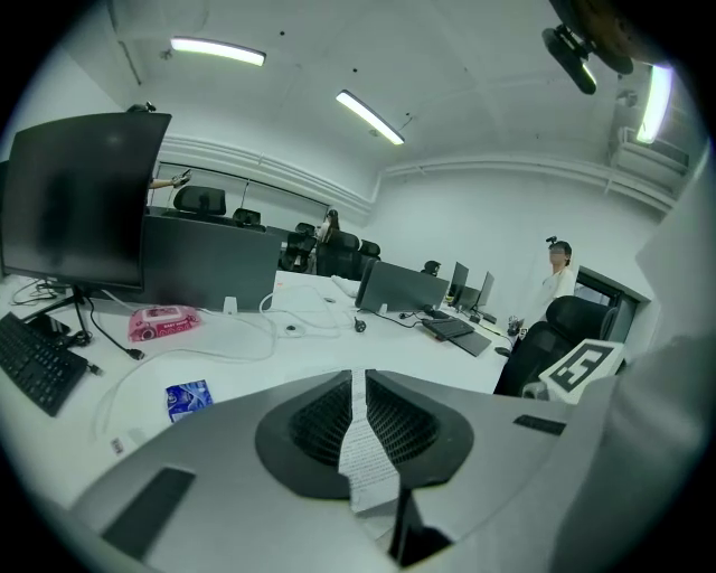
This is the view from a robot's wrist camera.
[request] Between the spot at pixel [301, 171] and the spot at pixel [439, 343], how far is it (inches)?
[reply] 123.6 in
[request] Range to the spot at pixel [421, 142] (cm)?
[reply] 244.4 cm
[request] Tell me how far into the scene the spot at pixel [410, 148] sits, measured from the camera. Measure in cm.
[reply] 268.2 cm
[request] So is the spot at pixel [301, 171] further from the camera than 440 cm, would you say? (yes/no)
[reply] no
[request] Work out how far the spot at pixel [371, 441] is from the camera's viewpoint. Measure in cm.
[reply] 22.3 cm
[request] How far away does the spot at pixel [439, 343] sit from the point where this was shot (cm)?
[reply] 69.8 cm
